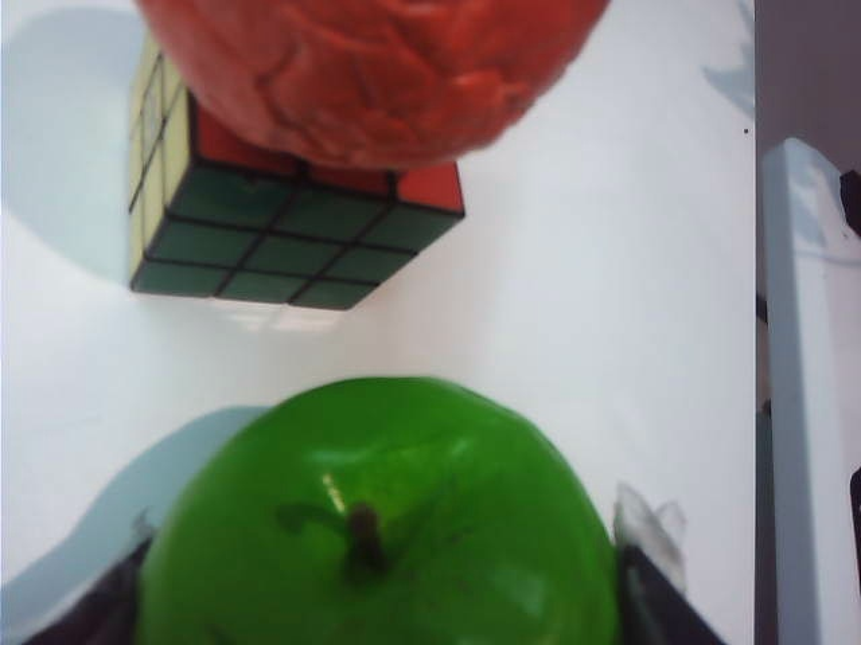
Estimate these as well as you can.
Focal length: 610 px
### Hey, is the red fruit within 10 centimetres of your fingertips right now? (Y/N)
Y

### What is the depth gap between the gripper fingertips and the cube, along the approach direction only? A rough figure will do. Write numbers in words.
Five centimetres

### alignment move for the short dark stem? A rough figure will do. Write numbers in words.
Zero centimetres to the left, one centimetre up

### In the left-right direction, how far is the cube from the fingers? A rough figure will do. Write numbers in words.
Three centimetres to the left

